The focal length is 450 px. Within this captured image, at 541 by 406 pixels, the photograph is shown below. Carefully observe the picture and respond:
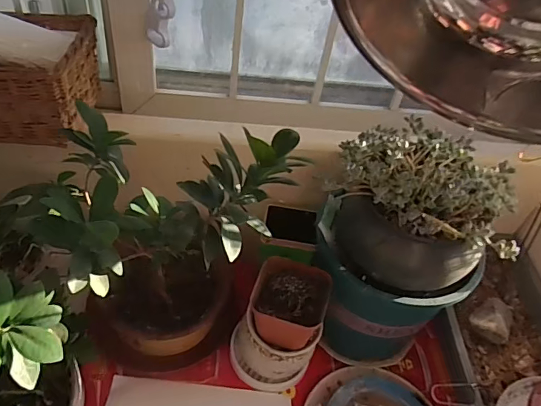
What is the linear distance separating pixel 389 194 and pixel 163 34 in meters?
0.41

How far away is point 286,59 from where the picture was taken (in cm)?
82.5

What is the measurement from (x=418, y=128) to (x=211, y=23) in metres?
0.39

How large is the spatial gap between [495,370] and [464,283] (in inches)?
9.01

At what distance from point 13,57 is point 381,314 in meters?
0.65

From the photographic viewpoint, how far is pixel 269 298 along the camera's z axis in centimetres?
61.9

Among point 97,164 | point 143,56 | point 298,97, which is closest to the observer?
point 97,164

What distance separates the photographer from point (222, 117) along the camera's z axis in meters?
0.99

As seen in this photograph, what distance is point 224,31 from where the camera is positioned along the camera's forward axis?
30.09 inches

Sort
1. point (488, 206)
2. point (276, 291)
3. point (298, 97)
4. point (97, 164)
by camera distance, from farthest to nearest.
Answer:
1. point (298, 97)
2. point (276, 291)
3. point (488, 206)
4. point (97, 164)

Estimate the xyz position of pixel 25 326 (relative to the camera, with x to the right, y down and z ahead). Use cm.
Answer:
(-20.6, 10.4, 36.3)

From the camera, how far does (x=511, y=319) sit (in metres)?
0.77

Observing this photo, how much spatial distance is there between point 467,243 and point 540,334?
387 mm

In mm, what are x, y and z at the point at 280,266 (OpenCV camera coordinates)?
(14, 91, 642)

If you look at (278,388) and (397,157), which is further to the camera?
(278,388)

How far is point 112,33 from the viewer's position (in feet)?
2.30

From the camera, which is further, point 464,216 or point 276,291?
point 276,291

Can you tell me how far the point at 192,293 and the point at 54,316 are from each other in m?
0.31

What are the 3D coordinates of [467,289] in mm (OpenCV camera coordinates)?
(259, 115, 607)

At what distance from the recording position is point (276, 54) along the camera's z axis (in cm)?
82.0

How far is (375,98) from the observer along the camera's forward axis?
82.9 centimetres

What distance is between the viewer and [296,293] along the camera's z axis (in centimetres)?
60.4

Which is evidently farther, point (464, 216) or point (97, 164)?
point (464, 216)
